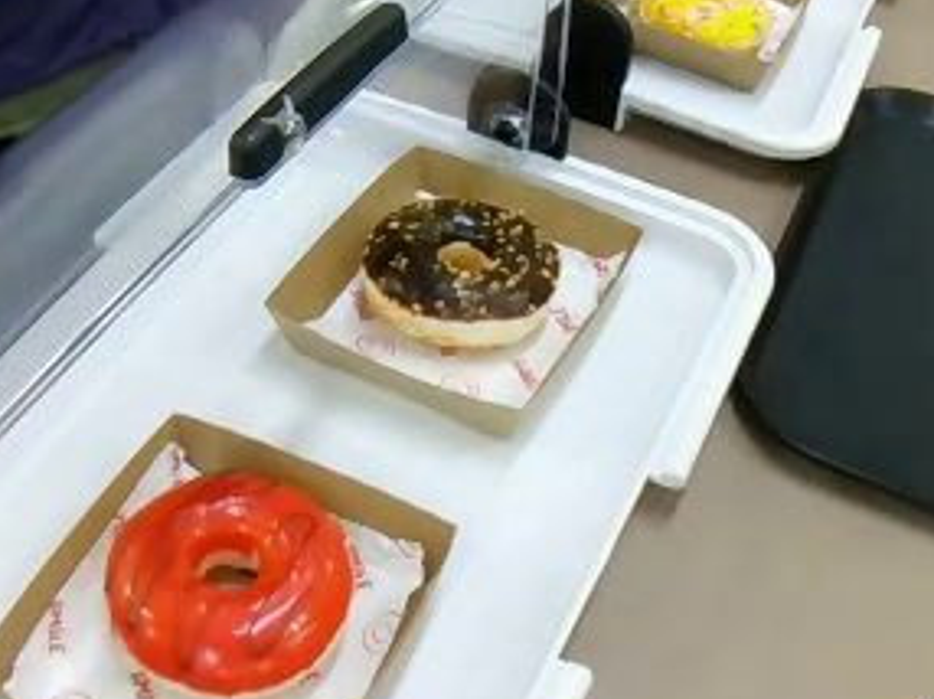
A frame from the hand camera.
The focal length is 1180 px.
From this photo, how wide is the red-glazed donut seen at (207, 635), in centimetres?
8.7 centimetres

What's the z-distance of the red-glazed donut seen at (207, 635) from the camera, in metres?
0.405 metres

